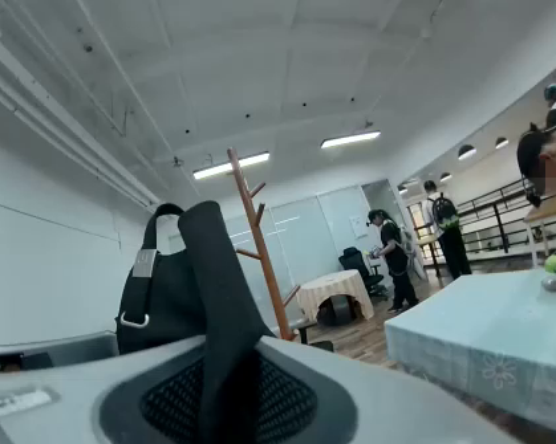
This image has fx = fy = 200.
Query: Work out how far pixel (x=178, y=183) is from pixel (x=327, y=281). Measure in m. Digits only.
Result: 3.48
Query: Work out how far pixel (x=323, y=166) is from pixel (x=126, y=113). Measure in m. Digits only.
Result: 4.01
Query: From the camera's point of view, is the coat rack at (x=256, y=225) or pixel (x=134, y=157) farther away?
Result: pixel (x=134, y=157)
Query: Give a pixel on any cap, and its distance along the optical axis in m.
Result: (x=154, y=292), 0.11 metres
